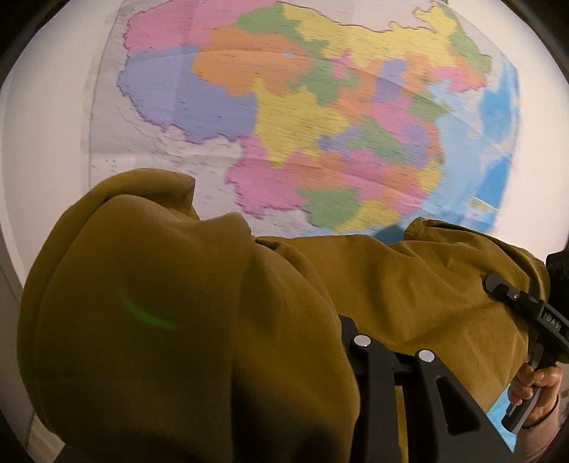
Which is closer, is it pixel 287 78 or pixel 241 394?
pixel 241 394

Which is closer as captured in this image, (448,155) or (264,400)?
(264,400)

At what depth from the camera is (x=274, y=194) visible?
0.33 meters

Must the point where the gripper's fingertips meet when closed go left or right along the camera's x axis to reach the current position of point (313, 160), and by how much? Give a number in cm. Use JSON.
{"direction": "right", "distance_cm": 4.2}

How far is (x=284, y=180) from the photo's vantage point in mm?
315

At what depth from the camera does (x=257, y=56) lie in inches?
8.52

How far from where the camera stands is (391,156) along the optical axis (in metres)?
0.29

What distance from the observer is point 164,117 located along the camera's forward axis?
0.839ft

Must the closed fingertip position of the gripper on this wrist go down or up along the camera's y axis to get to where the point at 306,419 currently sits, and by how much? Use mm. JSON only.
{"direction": "down", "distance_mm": 19}

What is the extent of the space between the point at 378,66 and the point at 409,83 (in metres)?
0.06

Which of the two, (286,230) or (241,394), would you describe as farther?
(286,230)

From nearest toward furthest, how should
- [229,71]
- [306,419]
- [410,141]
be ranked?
1. [306,419]
2. [229,71]
3. [410,141]

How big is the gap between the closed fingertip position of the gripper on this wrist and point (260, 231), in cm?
23.5

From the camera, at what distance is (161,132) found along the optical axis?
268mm

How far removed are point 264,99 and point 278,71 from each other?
0.156ft

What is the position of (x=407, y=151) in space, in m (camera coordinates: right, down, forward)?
(0.193, -0.141, 0.284)

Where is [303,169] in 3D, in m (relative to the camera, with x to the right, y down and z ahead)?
(0.028, -0.105, 0.307)

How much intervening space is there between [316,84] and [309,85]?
1.0cm

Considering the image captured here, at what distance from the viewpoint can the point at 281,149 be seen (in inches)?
11.48

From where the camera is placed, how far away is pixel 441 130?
0.26 m

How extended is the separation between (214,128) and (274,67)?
0.12 metres

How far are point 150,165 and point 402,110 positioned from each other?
1.331 feet

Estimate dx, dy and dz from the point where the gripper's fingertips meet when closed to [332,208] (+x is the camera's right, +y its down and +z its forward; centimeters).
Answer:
(7.6, -8.7, 20.7)

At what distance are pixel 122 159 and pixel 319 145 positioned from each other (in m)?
0.33

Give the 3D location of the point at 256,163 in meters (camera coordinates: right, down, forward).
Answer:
(-0.041, -0.114, 0.302)

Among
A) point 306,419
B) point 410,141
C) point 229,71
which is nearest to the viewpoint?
point 306,419

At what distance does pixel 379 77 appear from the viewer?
22.7cm
